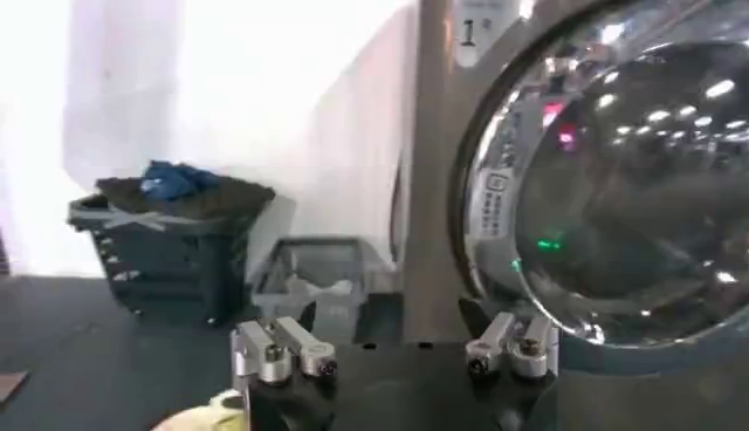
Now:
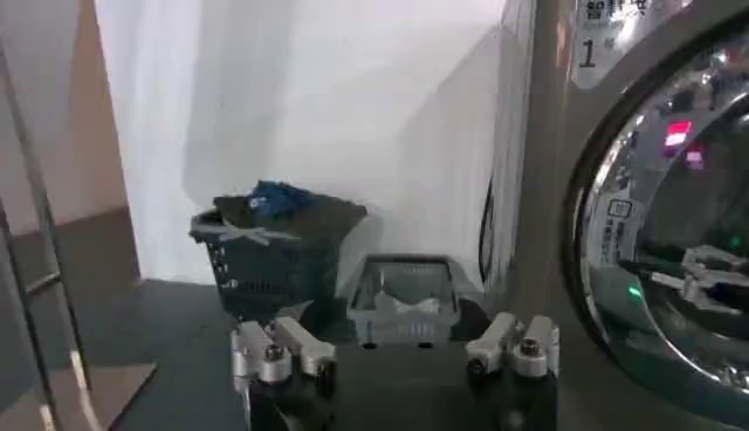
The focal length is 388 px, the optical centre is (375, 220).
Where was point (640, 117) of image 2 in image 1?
[513, 96]
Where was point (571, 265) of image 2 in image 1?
[458, 239]
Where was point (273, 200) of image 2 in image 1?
[168, 182]
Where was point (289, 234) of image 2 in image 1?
[188, 219]
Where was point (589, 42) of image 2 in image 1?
[469, 21]
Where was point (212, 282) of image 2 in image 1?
[100, 275]
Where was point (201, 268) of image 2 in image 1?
[87, 260]
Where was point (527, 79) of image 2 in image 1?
[415, 56]
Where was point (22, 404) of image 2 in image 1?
out of view
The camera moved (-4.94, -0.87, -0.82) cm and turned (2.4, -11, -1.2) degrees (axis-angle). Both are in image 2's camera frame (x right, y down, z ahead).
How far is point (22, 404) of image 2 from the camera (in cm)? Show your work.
Match in image 1: out of view, so can't triangulate
Depth by eye: about 96.2 cm
